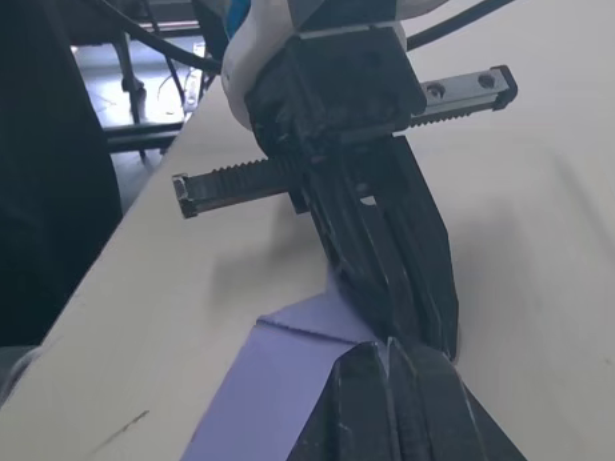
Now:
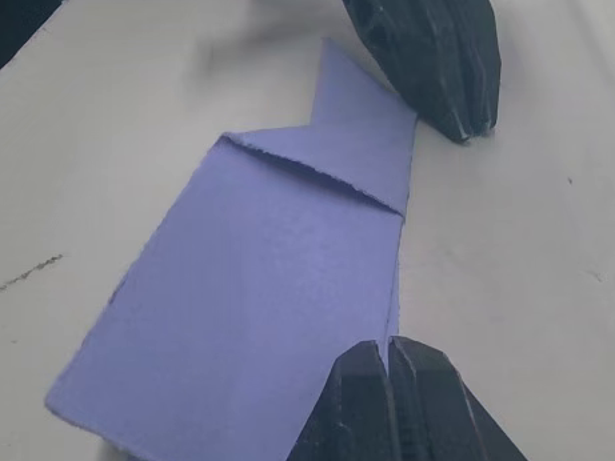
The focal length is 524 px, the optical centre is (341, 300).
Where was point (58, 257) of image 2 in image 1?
[146, 412]
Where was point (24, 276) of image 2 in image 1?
[124, 428]
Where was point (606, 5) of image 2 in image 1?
[555, 148]
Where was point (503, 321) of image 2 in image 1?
hidden
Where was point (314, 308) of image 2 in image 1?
hidden
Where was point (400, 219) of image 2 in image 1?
hidden
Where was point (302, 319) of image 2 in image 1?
hidden
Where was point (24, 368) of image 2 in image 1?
out of view
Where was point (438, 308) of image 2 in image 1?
hidden
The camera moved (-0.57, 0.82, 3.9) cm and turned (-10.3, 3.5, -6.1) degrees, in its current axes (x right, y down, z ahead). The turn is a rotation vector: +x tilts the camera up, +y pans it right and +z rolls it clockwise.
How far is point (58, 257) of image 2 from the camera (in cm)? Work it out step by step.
Same point in image 1: (146, 412)
Lens distortion: small
Corrected for the turn = (146, 412) rotated by (10.3, -3.5, 6.1) degrees = (107, 295)
Parallax in x = 107 - 58 = 49 px
Pixels from centre = 107 - 341 = -234 px
Depth = (focal length · move right - pixels from centre · move ahead) / parallax = (524 · (-0.57) - (-234) · 3.9) / 49 = (-298.68 - (-912.6)) / 49 = 613.92 / 49 = 12.5 cm
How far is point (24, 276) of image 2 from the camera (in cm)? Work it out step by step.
Same point in image 1: (124, 428)
Lens distortion: small
Corrected for the turn = (124, 428) rotated by (10.3, -3.5, 6.1) degrees = (84, 308)
Parallax in x = 84 - 24 = 60 px
Pixels from centre = 84 - 341 = -257 px
Depth = (focal length · move right - pixels from centre · move ahead) / parallax = (524 · (-0.57) - (-257) · 3.9) / 60 = (-298.68 - (-1002.3)) / 60 = 703.62 / 60 = 11.7 cm
